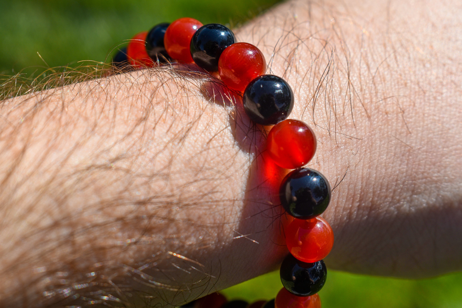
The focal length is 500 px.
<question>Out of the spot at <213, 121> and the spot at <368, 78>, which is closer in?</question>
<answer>The spot at <213, 121> is nearer the lens.</answer>
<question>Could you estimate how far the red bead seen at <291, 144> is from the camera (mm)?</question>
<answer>That's 117 mm.</answer>
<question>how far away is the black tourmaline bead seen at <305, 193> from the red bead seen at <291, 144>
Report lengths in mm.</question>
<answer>Around 12 mm, point to point.</answer>
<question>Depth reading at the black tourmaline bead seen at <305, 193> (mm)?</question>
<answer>Roughly 117 mm from the viewpoint.</answer>
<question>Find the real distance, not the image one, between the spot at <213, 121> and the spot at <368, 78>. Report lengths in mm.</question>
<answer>Estimated: 50 mm.</answer>
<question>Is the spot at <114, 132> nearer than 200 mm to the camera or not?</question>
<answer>Yes.</answer>
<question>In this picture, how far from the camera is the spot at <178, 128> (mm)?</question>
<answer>Looks like 120 mm.</answer>
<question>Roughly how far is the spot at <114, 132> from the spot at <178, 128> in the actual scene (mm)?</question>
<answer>Best guess: 15 mm.</answer>
